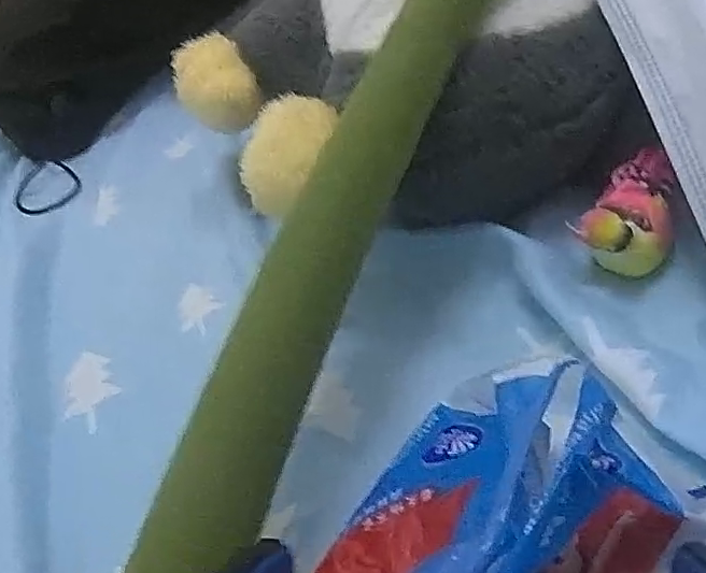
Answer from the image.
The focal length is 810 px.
i need the depth for point (441,16)
Roughly is fine. Answer in a sentence.
Answer:
The depth of point (441,16) is 268 millimeters.
How far would I have to move to get from point (669,129) to point (119,156) in a straight line? Roughly is fine. Answer in a sentence.
Answer:
From point (669,129) to point (119,156) it is 341 millimeters.
What distance is point (669,129) from the camera at? Roughly is fine. Answer in a sentence.
Answer:
The camera is separated from point (669,129) by 256 millimeters.
I'm checking: point (119,156) further than 200 millimeters from the camera?
Answer:
Yes
Could you estimate how far point (391,383) is from the camera? Roughly is fine. Answer in a sentence.
Answer:
Point (391,383) has a depth from the camera of 269 millimeters.
